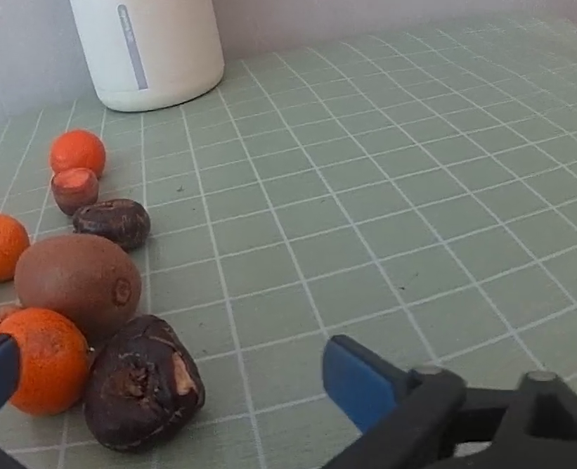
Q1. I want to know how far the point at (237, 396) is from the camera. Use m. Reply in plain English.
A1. The point at (237, 396) lies at roughly 0.190 meters from the camera.

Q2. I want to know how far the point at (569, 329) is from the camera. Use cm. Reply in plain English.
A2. The depth of the point at (569, 329) is 19.3 centimeters.

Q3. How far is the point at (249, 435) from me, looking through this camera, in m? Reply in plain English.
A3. In this image, the depth of the point at (249, 435) is roughly 0.174 meters.

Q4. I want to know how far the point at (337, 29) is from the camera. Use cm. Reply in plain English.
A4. Measured from the camera, the point at (337, 29) is 56.5 centimeters away.

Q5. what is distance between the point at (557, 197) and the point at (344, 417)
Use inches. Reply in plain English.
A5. Taking depth into account, the point at (557, 197) and the point at (344, 417) are 7.1 inches apart.

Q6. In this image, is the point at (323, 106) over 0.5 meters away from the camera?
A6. No.

